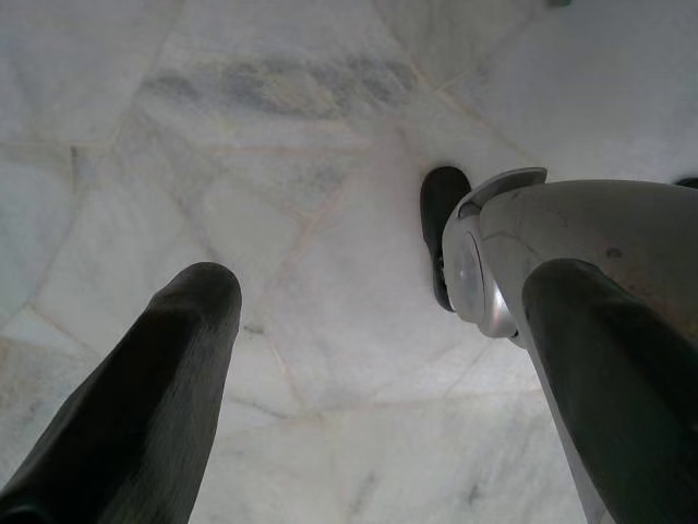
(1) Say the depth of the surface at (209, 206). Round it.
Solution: About 61 centimeters from the camera.
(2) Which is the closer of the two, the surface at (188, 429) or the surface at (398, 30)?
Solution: The surface at (188, 429), it seems.
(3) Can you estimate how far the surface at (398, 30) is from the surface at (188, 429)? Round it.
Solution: 58 centimeters
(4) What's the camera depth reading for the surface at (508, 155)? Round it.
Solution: Maybe 55 centimeters.
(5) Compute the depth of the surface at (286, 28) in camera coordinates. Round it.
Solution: It's about 56 centimeters away.
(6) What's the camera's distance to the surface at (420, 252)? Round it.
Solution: The depth is 59 centimeters.
